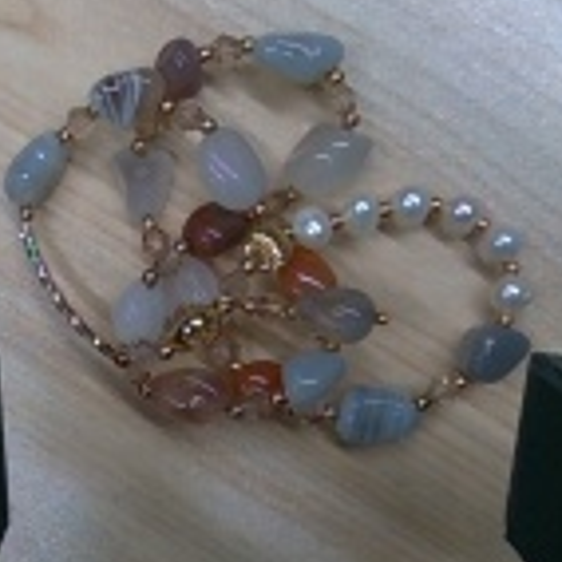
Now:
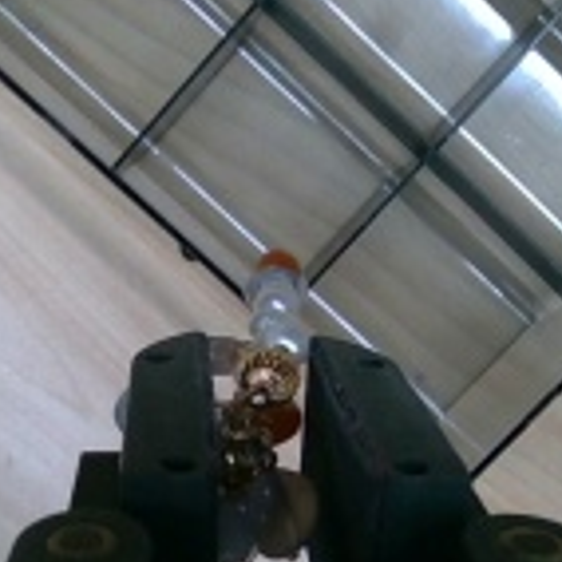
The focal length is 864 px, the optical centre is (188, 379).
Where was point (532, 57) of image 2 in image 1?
out of view
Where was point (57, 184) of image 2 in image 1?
out of view
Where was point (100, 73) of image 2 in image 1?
out of view
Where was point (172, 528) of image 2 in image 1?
on the gripper
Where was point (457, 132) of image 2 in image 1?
out of view
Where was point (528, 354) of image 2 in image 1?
out of view
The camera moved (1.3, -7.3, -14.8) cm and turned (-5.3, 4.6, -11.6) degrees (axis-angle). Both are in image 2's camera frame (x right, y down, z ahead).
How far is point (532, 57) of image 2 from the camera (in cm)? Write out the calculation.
Match in image 1: out of view, so can't triangulate
Estimated depth ≈ 23.9 cm
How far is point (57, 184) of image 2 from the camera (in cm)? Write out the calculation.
Match in image 1: out of view, so can't triangulate
Estimated depth ≈ 25.1 cm
